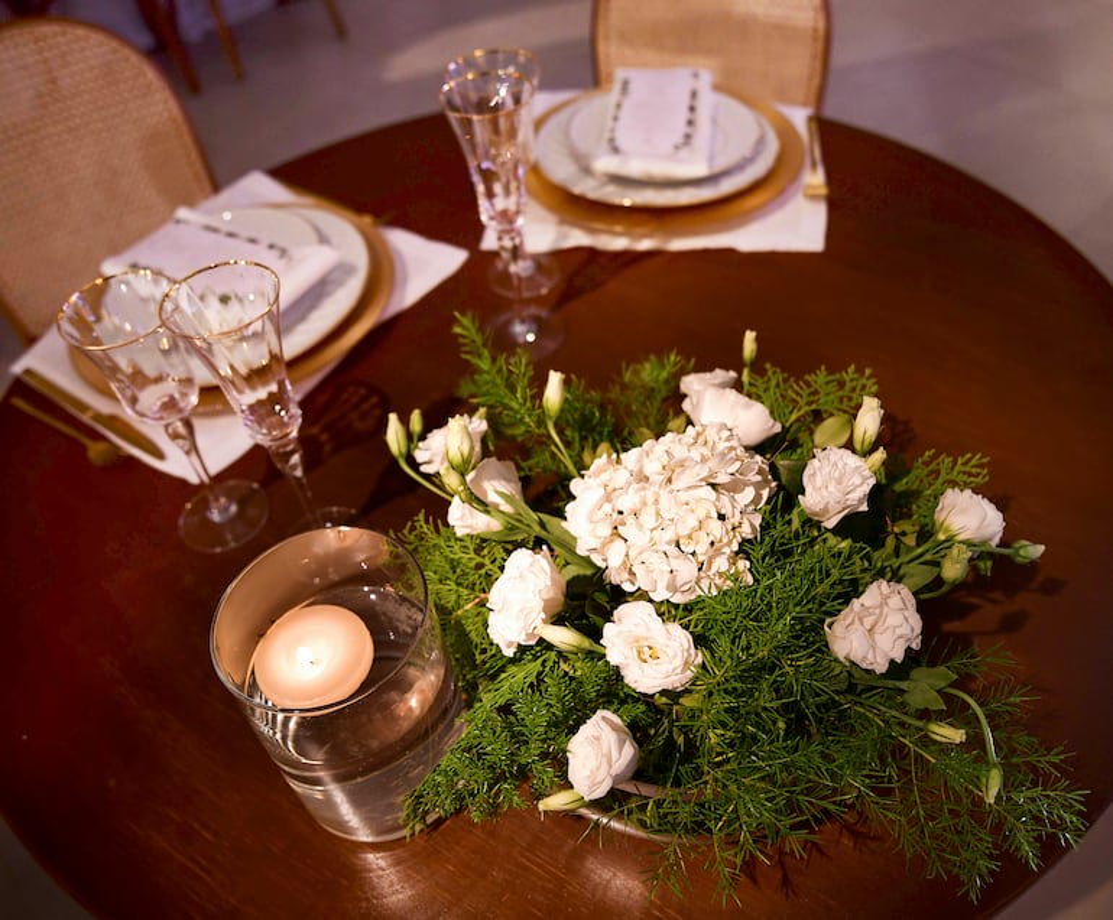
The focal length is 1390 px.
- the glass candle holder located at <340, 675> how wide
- 5.4 inches
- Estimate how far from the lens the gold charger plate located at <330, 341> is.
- 46.8 inches
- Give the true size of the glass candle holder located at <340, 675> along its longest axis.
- 8.1 inches
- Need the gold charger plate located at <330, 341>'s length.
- 10.7 inches
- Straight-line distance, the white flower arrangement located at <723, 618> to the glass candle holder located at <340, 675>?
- 9.8 inches
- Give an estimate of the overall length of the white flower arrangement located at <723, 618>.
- 18.8 inches
